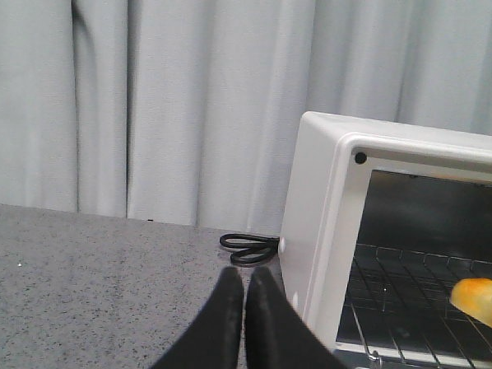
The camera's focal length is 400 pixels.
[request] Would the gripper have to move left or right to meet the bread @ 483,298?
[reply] right
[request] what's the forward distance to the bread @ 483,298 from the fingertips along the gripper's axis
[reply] 15.3 centimeters
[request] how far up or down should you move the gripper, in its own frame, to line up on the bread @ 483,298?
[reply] 11.5 centimeters down
